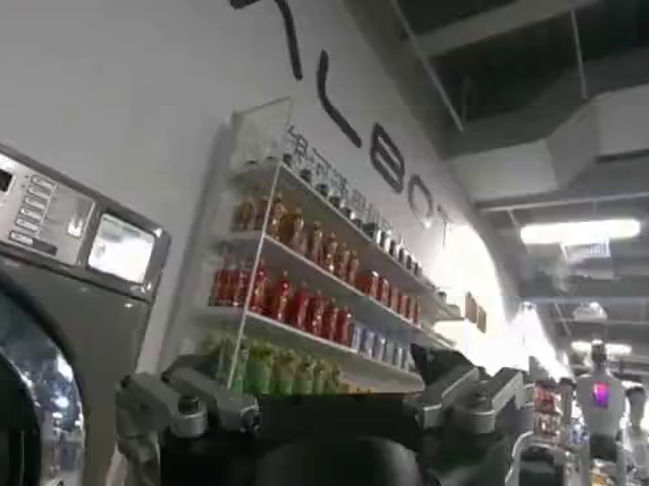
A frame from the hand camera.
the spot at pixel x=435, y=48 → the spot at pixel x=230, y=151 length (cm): 255.4
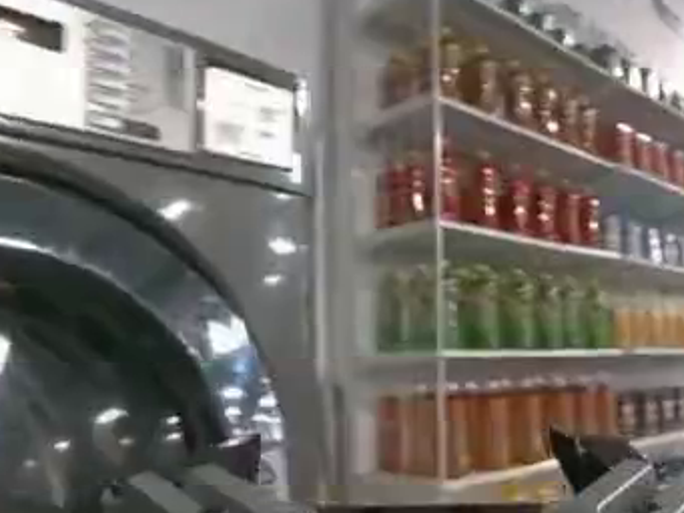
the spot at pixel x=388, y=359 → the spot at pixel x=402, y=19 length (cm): 95.6
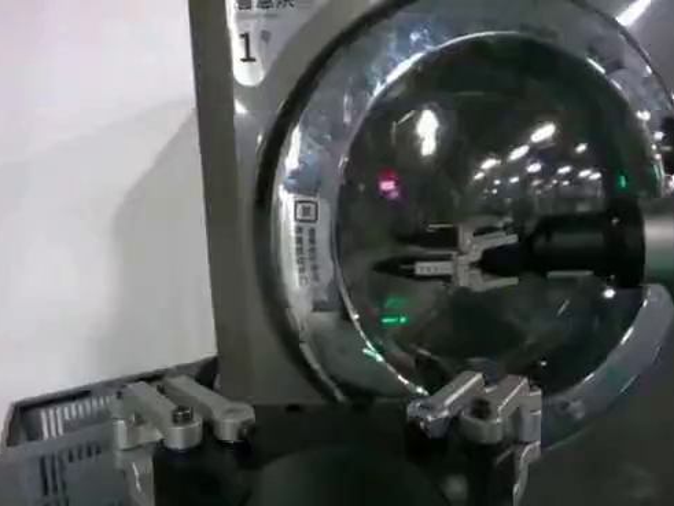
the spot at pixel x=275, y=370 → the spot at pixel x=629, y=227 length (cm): 37.9
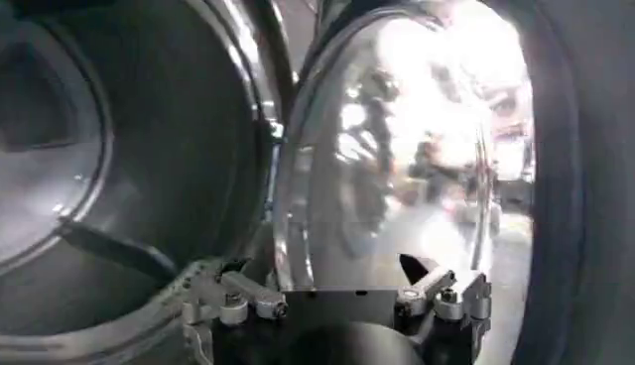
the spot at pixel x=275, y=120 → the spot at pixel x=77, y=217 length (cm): 67.2
